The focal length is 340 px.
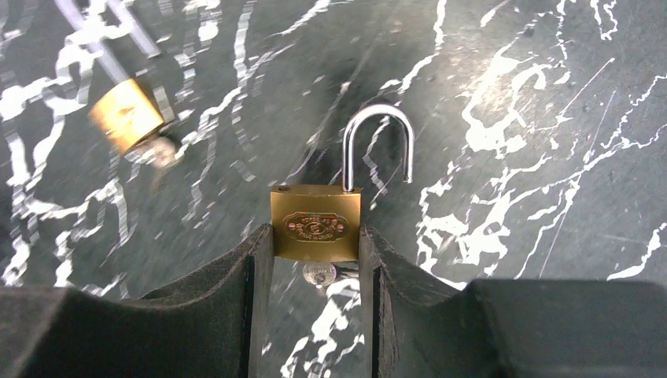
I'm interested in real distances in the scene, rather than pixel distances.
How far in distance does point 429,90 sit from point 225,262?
109 mm

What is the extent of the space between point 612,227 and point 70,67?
27.8cm

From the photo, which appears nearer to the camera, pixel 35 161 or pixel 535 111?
pixel 535 111

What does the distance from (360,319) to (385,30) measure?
0.497 ft

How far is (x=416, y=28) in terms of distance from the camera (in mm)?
141

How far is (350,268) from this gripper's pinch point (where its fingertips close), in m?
0.04

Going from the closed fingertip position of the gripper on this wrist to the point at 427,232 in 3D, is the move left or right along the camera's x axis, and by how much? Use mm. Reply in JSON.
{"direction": "right", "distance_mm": 55}

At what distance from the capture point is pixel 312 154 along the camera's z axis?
0.17 meters

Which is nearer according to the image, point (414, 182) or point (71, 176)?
point (414, 182)

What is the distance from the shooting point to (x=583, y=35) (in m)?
0.13

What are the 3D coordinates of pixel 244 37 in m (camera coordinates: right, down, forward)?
(-0.041, -0.071, 0.155)

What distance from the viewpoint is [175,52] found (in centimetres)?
16.3

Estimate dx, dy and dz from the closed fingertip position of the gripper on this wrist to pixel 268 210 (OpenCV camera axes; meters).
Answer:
(-0.027, -0.008, 0.034)

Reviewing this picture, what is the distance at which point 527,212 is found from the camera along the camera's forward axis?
158mm

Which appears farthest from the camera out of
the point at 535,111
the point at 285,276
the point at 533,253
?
the point at 285,276

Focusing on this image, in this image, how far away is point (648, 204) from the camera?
0.15 m

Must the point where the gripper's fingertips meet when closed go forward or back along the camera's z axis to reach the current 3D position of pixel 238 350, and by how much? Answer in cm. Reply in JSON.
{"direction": "back", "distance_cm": 6.7}

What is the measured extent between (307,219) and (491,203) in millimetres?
88

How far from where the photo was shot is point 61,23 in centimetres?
16.9

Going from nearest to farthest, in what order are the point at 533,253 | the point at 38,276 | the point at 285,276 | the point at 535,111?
the point at 535,111 < the point at 533,253 < the point at 285,276 < the point at 38,276

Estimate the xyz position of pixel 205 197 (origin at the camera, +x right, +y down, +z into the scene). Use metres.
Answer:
(-0.071, 0.003, 0.188)

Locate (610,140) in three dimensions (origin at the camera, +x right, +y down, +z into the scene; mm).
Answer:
(116, -22, 141)

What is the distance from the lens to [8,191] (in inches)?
8.47

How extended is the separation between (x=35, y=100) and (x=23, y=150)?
0.04 m

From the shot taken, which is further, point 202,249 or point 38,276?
point 38,276

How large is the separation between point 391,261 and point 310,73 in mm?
97

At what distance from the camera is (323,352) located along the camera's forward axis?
8.29 inches
